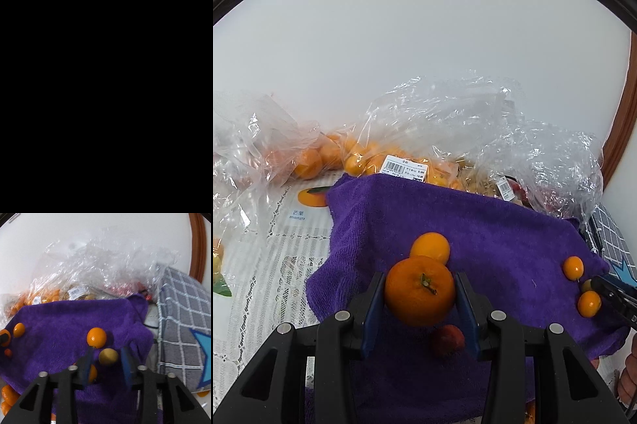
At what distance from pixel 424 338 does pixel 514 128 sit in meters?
0.34

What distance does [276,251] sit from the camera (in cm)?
13.5

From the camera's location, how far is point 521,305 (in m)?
0.16

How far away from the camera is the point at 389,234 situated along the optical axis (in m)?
0.18

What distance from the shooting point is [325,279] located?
10.5 centimetres

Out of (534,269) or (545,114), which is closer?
(534,269)

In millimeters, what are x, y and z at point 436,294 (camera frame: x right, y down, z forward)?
(6, 41, 93)

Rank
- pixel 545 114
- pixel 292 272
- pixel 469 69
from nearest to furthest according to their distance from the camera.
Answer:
pixel 292 272, pixel 469 69, pixel 545 114

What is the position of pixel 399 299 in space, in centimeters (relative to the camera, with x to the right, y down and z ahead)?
(-1.3, 4.3, 9.3)

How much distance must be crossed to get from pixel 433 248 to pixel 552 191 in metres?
0.29

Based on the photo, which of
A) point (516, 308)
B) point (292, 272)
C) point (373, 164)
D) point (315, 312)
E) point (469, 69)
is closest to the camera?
point (315, 312)

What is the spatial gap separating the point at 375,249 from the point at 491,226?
0.15m

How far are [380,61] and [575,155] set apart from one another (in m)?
0.35

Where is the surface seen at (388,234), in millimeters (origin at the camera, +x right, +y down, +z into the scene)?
(-33, 20, 179)

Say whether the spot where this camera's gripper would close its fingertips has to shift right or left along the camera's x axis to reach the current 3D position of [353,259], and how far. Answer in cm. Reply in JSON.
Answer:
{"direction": "left", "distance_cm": 4.1}

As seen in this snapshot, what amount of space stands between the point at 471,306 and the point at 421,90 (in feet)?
0.93

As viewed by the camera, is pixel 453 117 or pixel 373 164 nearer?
pixel 373 164

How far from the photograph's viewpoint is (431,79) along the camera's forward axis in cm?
24.6

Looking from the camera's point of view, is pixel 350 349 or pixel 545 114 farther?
pixel 545 114

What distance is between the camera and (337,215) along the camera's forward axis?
0.18m

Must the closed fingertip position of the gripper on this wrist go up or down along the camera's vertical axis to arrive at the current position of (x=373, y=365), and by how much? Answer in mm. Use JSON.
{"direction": "down", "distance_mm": 44}

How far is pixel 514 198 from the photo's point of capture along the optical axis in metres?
0.29

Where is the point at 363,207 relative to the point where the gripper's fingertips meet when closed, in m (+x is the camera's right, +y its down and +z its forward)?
(-0.047, -0.047, 0.033)

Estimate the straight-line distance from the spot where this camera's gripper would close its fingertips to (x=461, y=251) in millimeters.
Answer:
84

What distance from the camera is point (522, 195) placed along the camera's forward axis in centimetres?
29.7

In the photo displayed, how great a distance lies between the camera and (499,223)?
9.77 inches

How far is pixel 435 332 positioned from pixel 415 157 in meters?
0.22
